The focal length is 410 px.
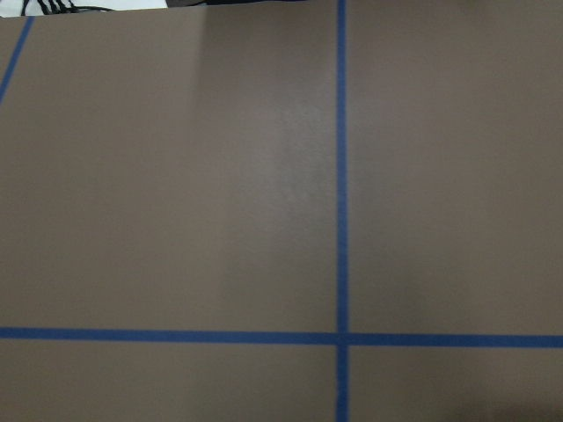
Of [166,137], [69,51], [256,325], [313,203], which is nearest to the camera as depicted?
[256,325]

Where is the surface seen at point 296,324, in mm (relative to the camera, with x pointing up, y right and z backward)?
(-97, 13, -341)

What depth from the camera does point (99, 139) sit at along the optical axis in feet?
1.319

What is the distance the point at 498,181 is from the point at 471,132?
5.5 centimetres

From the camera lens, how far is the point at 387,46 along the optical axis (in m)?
0.432

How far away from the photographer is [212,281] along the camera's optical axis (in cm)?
35.4

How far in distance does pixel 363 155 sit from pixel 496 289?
0.166m

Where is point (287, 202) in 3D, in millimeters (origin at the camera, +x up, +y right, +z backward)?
(6, 5, -376)

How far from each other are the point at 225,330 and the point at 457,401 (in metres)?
0.193

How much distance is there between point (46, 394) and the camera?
1.071 feet

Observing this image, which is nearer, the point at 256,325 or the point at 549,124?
the point at 256,325

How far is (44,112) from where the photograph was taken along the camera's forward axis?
0.413 metres

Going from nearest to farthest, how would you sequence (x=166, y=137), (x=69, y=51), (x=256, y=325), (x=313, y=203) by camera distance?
(x=256, y=325) → (x=313, y=203) → (x=166, y=137) → (x=69, y=51)

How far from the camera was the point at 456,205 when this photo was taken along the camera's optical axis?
1.222 ft

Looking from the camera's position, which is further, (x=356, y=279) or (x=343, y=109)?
(x=343, y=109)

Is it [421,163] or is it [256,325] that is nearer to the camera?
[256,325]

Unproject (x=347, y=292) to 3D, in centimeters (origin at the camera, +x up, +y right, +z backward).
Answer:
(-7.1, 5.7, -34.9)

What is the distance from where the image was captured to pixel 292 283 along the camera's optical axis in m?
0.352

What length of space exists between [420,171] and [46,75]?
39.8cm

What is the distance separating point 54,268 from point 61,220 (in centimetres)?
4.5

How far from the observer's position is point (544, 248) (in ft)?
1.174

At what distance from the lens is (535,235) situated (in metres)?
0.362

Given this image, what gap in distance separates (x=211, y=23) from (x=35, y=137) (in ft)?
0.719
